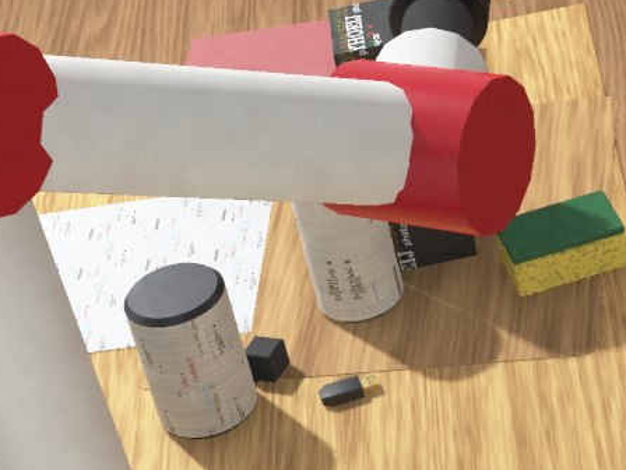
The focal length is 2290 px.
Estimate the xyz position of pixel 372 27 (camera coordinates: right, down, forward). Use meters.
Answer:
(0.044, -0.152, 1.690)

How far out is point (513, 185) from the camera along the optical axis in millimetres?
1289

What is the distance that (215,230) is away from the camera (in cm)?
188.1

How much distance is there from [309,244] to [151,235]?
235 millimetres

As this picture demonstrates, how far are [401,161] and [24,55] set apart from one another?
24.3cm

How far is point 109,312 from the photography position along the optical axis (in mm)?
1814

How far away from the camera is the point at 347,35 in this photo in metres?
1.688

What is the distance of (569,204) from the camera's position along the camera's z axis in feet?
5.688

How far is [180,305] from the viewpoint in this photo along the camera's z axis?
5.256 ft

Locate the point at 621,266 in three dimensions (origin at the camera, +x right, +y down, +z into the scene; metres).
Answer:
(0.229, 0.023, 1.712)

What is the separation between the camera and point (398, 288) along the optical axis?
1.733 metres

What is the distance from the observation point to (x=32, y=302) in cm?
115.1
